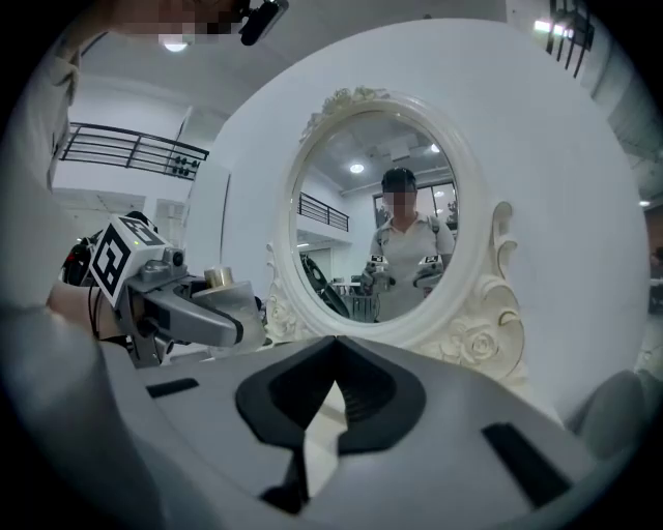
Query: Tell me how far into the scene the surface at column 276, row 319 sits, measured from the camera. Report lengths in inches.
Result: 17.9 in
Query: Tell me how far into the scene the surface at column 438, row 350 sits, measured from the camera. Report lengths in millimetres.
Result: 220 mm
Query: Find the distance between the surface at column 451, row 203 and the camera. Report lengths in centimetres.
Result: 24.2 cm
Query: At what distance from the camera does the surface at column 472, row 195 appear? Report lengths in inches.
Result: 7.9 in
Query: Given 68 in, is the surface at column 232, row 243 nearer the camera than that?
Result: Yes
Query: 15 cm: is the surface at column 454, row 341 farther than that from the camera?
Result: Yes
